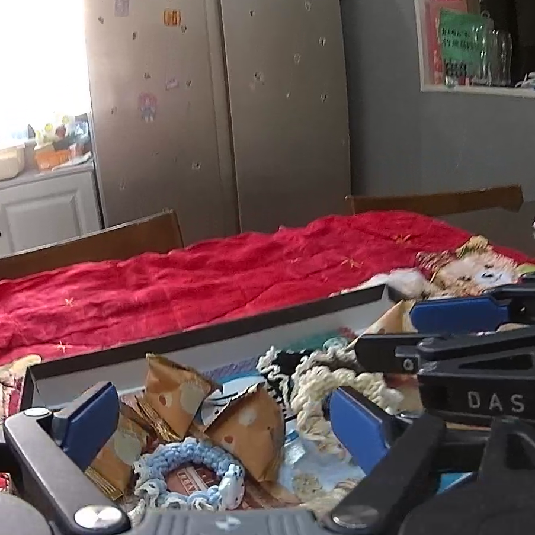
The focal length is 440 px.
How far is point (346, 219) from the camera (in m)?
0.69
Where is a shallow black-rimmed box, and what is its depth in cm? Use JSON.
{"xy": [51, 384], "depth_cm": 31.1}
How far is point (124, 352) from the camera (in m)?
0.33
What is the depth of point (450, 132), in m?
1.16
